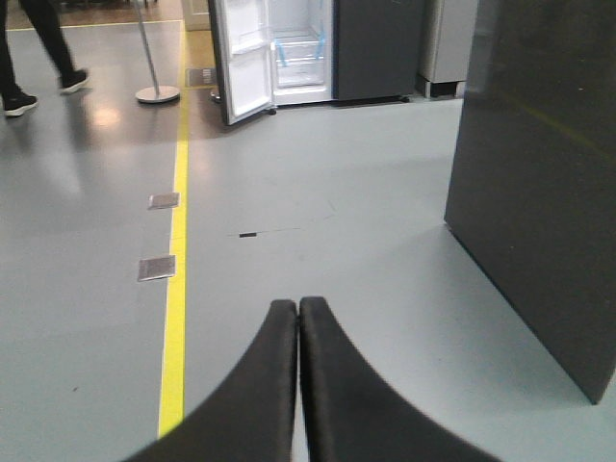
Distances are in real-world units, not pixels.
The vector from the point at (327, 424) to the point at (248, 41) has a length of 2.50 m.
The point at (127, 206) lies at roughly 1.92 m from the camera.
Taking depth into account, the point at (33, 277) and the point at (220, 171) are 0.87 m apart.
The point at (33, 277) is at a depth of 1.56 m.
The depth of the point at (79, 413) is 1.12 m.
The point at (249, 16) is at a depth of 2.35 m.
The range from the camera to the point at (327, 424) is 0.07 m.
